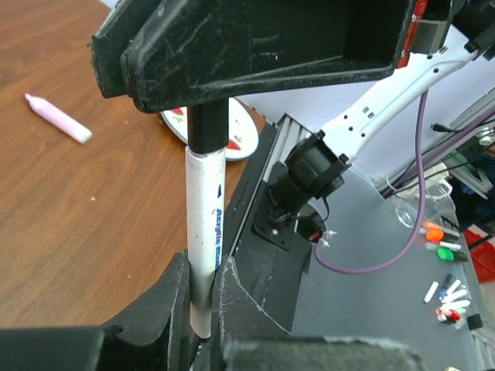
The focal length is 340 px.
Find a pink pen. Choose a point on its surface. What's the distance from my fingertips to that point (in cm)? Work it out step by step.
Where the fingertips would meet: pixel (204, 260), depth ≈ 14.8 cm
Pink pen: pixel (50, 113), depth ≈ 45.2 cm
Forward = object depth - fingertip depth = 45.2 - 14.8 = 30.4 cm
Right of the fingertips ≈ -22.4 cm
Down from the fingertips ≈ -14.8 cm
Total distance = sqrt(forward^2 + right^2 + down^2) = sqrt(30.4^2 + (-22.4)^2 + (-14.8)^2) = 40.6 cm
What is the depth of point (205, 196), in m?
0.107
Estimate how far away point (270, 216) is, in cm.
55.5
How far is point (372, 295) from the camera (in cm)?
57.8
